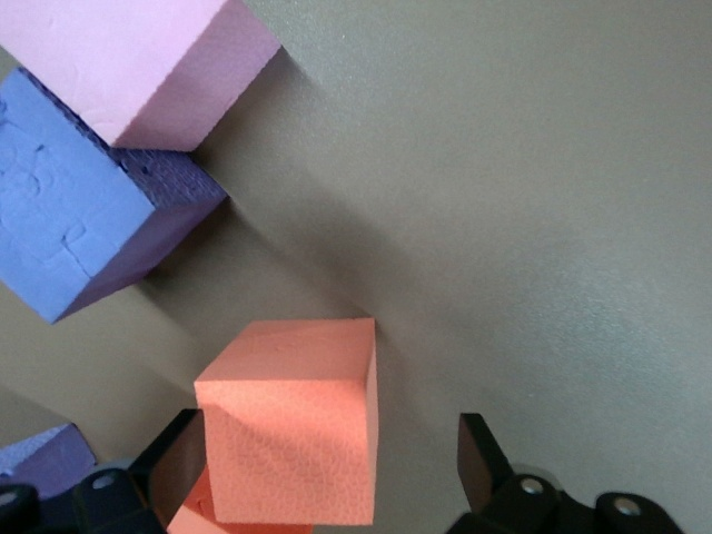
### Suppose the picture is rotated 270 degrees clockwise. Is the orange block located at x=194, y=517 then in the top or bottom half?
bottom

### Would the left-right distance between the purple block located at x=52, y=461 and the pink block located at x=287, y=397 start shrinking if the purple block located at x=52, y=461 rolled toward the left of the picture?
no

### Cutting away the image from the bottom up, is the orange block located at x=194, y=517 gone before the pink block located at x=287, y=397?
yes

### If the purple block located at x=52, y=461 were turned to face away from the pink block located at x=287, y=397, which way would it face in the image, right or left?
left

